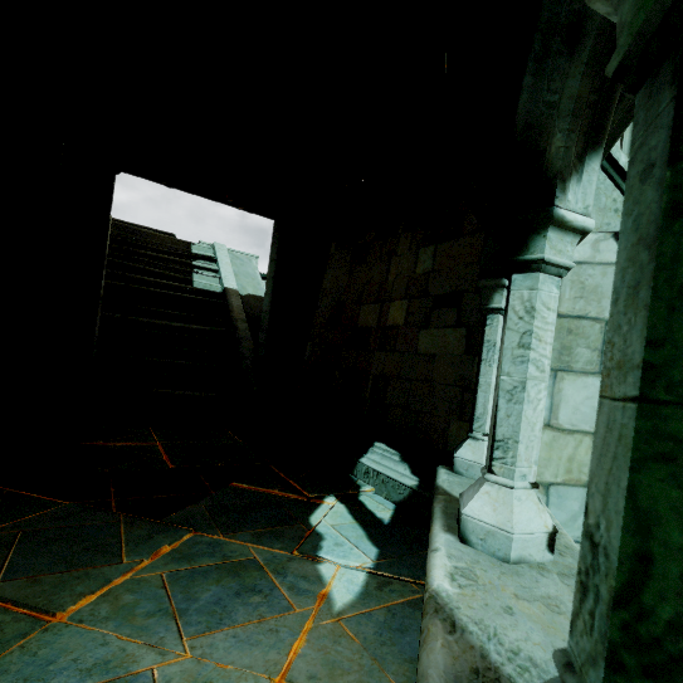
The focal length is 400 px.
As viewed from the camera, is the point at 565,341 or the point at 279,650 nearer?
the point at 279,650

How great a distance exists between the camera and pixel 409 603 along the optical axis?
2308mm

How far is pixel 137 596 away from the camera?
2.13 m

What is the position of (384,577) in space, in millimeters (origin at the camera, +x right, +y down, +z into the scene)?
(290, 1573, 2566)

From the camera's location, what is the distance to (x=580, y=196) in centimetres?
179

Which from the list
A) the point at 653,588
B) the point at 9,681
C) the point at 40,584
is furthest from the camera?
the point at 40,584

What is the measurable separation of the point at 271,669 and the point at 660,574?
6.00 feet

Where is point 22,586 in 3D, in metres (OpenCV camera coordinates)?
(-1.64, 1.28, 2.11)

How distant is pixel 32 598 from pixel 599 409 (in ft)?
8.77

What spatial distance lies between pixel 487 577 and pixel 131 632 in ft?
5.43

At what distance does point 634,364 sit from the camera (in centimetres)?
54

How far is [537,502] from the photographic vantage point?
5.68 feet

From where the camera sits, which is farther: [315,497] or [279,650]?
[315,497]

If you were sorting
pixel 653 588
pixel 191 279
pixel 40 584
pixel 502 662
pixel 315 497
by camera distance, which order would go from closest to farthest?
pixel 653 588 → pixel 502 662 → pixel 40 584 → pixel 315 497 → pixel 191 279

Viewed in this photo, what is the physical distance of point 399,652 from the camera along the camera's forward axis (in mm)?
1887

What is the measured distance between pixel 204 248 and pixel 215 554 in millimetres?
9760

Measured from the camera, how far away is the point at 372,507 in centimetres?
381

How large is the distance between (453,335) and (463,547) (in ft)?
8.93

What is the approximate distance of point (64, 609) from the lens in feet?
6.46

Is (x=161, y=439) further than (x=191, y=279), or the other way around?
(x=191, y=279)

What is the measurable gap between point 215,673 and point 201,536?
1.34 metres

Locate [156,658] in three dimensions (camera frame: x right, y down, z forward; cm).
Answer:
(-79, 136, 170)

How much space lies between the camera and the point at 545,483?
298 cm
